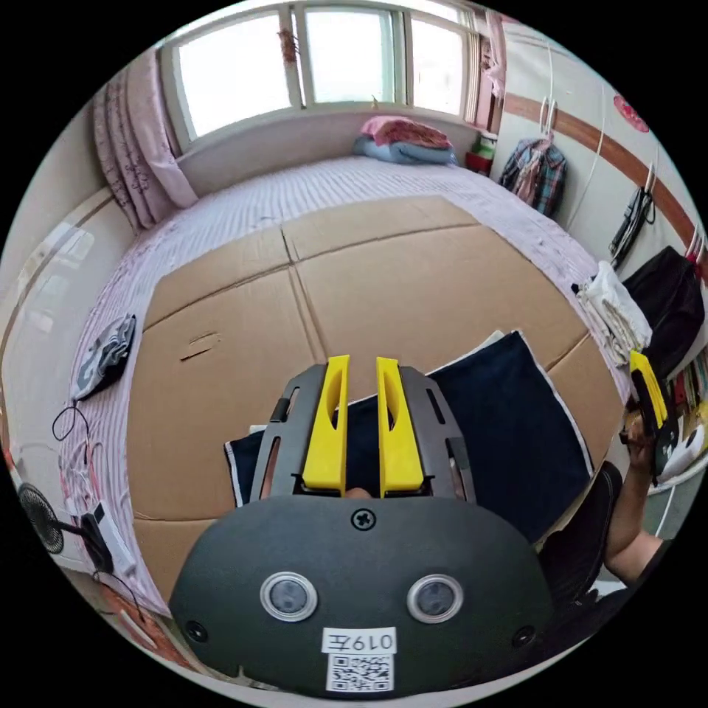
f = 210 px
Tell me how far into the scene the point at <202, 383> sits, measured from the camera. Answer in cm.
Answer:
About 45.3 cm from the camera.
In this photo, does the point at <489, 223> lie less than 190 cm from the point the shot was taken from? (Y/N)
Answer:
Y
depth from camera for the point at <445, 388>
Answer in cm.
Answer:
About 39.7 cm.
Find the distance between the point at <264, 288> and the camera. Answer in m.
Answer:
Roughly 0.605 m.
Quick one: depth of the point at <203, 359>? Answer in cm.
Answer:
It's roughly 48.9 cm from the lens.
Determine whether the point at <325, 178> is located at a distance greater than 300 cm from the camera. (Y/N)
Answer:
N
